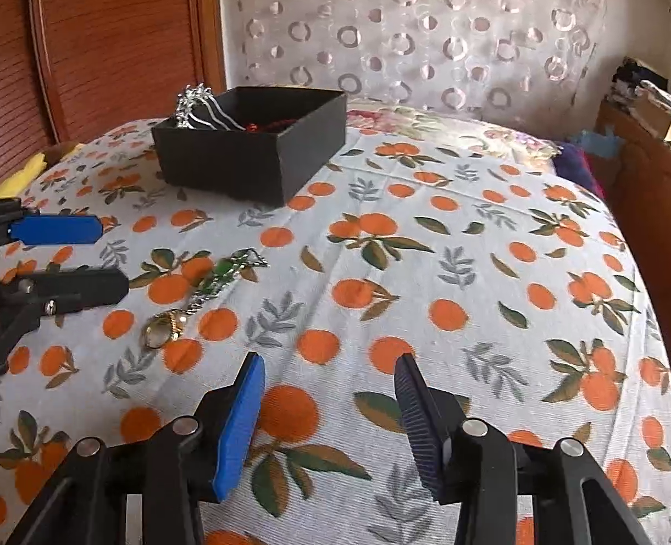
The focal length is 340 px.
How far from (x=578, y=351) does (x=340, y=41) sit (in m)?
2.168

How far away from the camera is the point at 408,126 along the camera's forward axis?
110.9 centimetres

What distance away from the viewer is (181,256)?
0.663ft

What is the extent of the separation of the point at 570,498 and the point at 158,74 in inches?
54.76

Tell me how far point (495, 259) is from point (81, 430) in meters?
0.256

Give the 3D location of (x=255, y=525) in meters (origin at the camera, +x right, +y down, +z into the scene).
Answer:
(-0.029, 0.093, 0.096)

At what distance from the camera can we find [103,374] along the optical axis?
137mm

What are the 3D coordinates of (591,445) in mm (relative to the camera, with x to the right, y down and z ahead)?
(123, 81, 111)

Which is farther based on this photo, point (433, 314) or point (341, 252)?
point (341, 252)

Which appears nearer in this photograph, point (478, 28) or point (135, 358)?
point (135, 358)

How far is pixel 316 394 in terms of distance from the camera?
0.138m

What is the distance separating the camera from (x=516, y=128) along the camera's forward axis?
1.736m

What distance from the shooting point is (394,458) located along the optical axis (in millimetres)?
118

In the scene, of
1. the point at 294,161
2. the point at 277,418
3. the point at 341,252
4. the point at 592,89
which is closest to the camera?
the point at 277,418

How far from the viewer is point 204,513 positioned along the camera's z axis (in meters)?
0.097

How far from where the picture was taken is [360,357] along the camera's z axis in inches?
6.01

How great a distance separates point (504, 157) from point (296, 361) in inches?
42.86
